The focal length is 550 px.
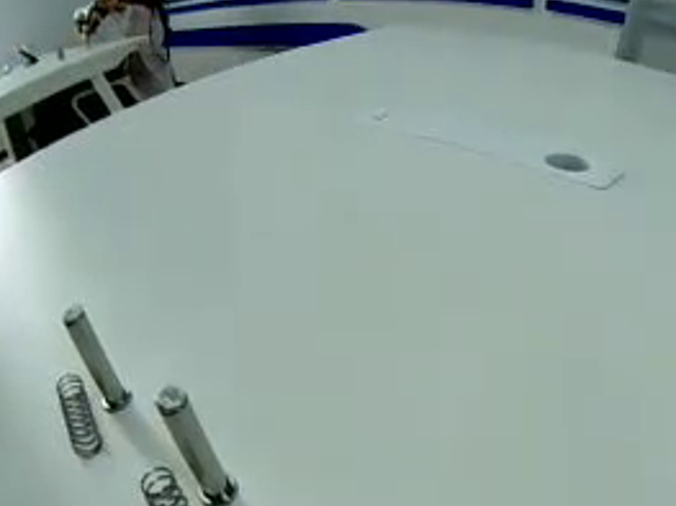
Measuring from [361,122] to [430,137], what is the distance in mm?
91

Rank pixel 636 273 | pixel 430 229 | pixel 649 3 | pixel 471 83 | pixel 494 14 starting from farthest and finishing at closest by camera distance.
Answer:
pixel 494 14 > pixel 649 3 > pixel 471 83 > pixel 430 229 > pixel 636 273

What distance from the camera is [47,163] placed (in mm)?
671

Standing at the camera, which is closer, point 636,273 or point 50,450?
point 50,450

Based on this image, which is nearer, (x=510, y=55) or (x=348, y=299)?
(x=348, y=299)

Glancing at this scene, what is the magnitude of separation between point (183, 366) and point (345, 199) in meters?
0.190

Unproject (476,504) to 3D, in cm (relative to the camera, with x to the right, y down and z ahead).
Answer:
(5.0, 9.4, 18.1)

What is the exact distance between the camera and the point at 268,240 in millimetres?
372

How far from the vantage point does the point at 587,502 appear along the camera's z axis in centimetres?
17.3

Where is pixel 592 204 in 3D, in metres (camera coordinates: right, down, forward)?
(0.187, -0.043, 0.375)

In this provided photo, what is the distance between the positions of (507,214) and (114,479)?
297 millimetres

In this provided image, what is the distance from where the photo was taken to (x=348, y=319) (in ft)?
0.943

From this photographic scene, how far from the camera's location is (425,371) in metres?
0.247

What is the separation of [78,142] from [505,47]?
0.734 m

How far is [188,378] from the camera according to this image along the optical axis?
10.40 inches

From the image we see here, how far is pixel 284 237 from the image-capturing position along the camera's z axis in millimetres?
372

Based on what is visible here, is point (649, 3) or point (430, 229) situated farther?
point (649, 3)

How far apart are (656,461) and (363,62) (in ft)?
2.564

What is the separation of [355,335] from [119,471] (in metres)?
0.136

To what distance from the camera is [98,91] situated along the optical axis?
203.2 centimetres

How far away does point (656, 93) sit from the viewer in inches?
26.36

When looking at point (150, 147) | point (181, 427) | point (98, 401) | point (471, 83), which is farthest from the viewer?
point (471, 83)

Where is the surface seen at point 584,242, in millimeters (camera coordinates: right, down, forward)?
(159, -11, 329)
